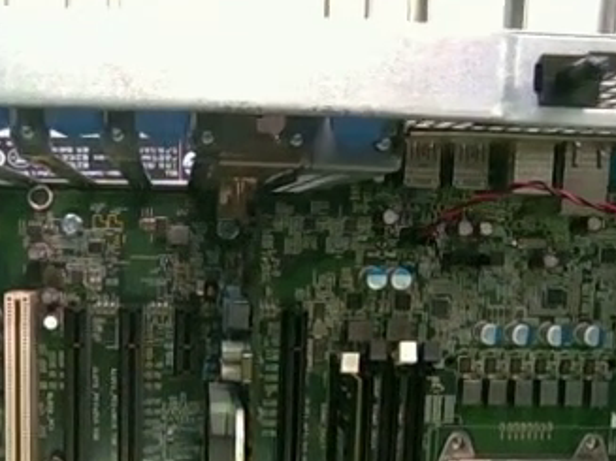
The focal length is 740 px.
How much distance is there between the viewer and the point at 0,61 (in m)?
0.124

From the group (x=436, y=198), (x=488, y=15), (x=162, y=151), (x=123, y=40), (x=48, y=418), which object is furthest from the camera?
(x=488, y=15)

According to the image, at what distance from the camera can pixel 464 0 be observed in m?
0.318

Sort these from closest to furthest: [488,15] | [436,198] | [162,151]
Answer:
[162,151]
[436,198]
[488,15]

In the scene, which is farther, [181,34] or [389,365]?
[389,365]

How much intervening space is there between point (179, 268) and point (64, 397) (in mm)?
65

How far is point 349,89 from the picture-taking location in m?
0.135

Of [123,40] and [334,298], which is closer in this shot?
[123,40]

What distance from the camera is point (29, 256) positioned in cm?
25.8

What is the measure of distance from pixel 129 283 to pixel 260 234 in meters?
0.053

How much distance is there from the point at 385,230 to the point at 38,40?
0.184m

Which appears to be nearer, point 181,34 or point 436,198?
point 181,34

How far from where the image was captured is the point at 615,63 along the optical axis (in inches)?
5.71

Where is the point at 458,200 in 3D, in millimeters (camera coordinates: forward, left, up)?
(295, -57, 11)

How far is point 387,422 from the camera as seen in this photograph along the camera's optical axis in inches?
11.31

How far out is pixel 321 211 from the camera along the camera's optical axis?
0.286m

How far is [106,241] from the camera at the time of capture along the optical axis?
10.72 inches

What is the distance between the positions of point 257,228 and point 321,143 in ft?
0.348

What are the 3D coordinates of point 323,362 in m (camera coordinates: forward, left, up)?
(0.285, -0.006, -0.051)

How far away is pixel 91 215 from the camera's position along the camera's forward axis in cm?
27.1

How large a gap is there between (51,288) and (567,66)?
18.9 cm

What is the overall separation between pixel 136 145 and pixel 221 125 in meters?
0.020

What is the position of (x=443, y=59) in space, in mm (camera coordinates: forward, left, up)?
(138, -23, 30)
